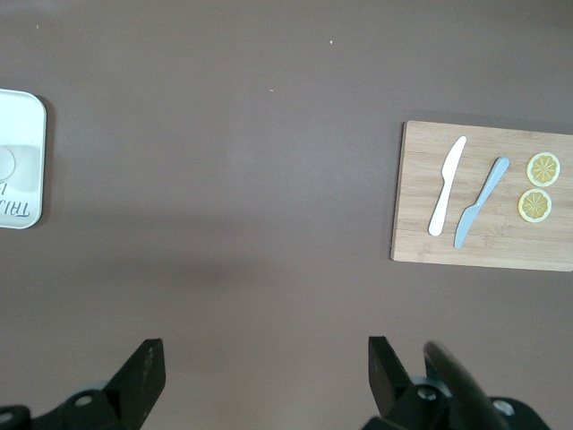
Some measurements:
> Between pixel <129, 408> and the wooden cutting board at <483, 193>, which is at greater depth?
The wooden cutting board at <483, 193>.
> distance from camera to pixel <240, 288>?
About 599 millimeters.
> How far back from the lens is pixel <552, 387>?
About 641 millimeters.
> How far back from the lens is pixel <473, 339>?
About 625 millimeters.
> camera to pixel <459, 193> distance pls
About 584 millimeters.
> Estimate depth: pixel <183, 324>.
About 600 millimeters.
